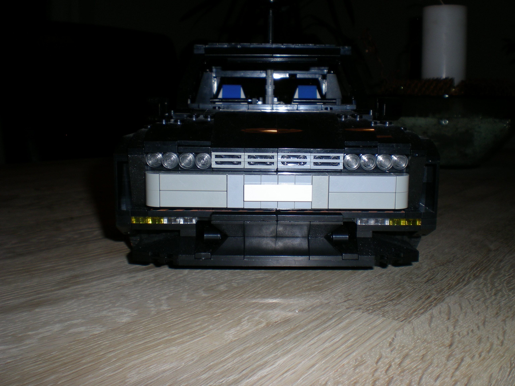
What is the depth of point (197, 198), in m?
0.27
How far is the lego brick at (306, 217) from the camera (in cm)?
28.2
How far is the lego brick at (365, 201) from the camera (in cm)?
27.0
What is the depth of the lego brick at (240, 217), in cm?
28.1
